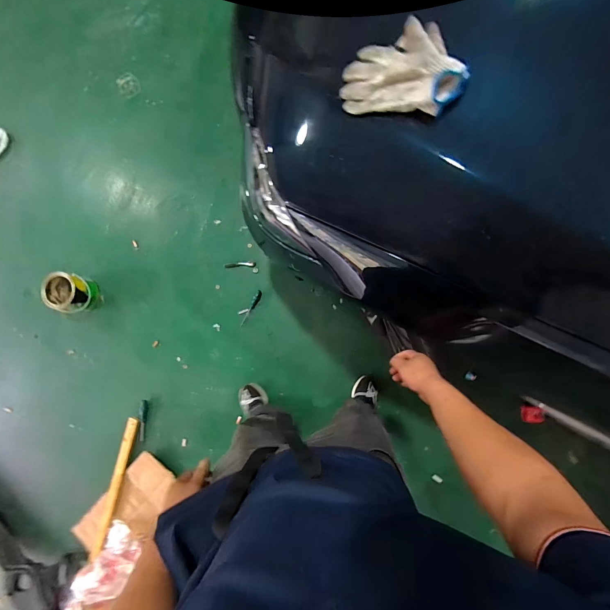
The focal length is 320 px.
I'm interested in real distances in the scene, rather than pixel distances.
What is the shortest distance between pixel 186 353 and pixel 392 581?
1.39 meters

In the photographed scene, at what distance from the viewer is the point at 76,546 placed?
4.765ft

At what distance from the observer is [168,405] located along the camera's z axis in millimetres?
1473

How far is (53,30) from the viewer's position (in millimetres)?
1670

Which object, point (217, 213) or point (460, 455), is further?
point (217, 213)

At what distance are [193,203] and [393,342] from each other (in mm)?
1111

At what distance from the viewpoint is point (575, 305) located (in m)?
0.49

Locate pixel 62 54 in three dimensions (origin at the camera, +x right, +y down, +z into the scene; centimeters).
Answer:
(-120.0, -123.9, 164.7)

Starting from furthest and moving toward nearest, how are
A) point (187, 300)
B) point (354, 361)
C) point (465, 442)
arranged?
1. point (187, 300)
2. point (354, 361)
3. point (465, 442)

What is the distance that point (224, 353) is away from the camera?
1458 millimetres

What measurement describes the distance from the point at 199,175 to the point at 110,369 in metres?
1.02

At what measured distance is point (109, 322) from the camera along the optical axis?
5.089 feet

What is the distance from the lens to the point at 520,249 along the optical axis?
1.667 ft

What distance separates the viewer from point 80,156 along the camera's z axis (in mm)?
1658

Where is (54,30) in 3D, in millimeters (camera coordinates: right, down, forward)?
(-1253, -1373, 1669)

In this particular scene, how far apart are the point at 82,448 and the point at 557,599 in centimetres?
188.4

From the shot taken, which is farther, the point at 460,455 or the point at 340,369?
the point at 340,369

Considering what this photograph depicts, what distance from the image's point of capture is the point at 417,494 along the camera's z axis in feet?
4.06

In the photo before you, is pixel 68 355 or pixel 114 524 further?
pixel 68 355

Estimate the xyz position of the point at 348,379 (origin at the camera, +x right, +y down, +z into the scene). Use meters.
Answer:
(0.190, 0.326, 1.363)

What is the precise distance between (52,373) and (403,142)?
1823 mm

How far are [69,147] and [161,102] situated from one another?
0.53 meters

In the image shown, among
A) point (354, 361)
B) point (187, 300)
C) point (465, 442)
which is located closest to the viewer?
point (465, 442)
